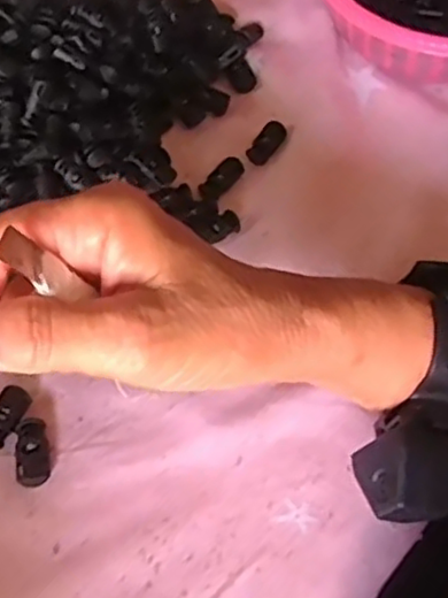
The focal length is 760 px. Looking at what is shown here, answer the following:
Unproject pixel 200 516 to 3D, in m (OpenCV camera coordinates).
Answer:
(-0.010, 0.090, 0.329)

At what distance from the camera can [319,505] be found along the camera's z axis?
1.088 feet

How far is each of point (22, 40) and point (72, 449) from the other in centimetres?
23.6

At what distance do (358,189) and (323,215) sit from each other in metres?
0.027

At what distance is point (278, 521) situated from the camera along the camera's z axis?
327 mm

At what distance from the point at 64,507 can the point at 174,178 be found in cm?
17.5

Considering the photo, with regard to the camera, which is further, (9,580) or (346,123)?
(346,123)

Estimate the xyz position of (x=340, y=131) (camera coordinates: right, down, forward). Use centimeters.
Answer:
(6.7, -9.7, 43.0)

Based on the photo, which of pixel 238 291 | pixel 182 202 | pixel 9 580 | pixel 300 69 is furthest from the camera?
pixel 300 69

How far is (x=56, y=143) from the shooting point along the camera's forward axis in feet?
1.325

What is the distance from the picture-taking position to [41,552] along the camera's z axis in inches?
12.73

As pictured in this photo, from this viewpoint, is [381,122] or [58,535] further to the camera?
[381,122]

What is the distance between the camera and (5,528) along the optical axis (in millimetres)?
327

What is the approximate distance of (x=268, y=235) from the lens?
0.400m

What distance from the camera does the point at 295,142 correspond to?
427mm

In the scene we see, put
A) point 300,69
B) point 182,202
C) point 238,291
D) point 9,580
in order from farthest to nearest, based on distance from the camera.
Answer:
1. point 300,69
2. point 182,202
3. point 9,580
4. point 238,291

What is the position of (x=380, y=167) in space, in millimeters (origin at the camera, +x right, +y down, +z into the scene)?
(88, -74, 422)

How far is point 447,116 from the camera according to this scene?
0.436 meters

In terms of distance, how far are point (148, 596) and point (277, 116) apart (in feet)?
0.860

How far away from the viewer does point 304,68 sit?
1.488ft

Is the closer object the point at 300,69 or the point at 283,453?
the point at 283,453

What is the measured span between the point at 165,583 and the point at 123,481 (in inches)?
1.77

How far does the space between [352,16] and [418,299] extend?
0.201 metres
